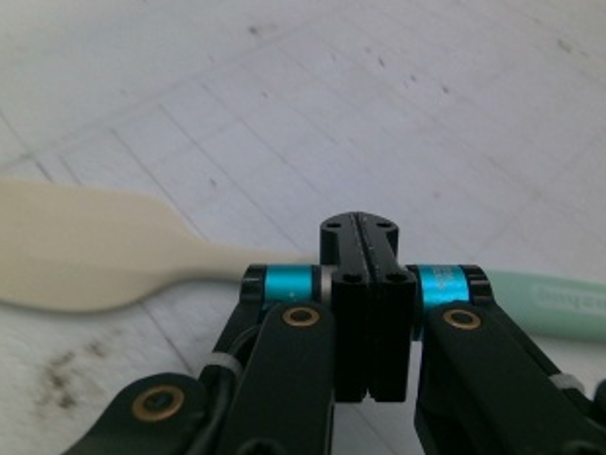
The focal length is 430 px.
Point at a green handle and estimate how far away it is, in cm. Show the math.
Pixel: (557, 306)
Edges: (582, 338), (589, 283)
Size in the image = √((589 - 582)² + (338 - 283)²) = 55 px
Actual size ≈ 1.3 cm
Depth = focal length · actual size / size in the image = 430 · 1.3 / 55 = 10.2 cm
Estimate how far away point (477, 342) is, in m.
0.064
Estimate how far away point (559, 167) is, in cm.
15.8
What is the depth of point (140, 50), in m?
0.179
